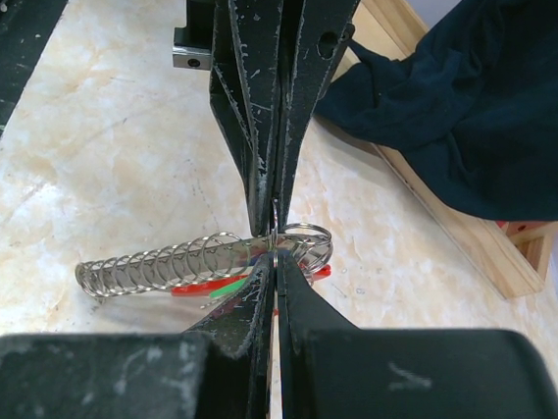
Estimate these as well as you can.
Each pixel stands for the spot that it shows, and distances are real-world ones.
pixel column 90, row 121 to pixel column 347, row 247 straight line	9.9 in
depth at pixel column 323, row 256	6.9 in
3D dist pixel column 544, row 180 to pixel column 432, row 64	6.7 in
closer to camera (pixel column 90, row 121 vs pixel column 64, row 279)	Pixel column 64, row 279
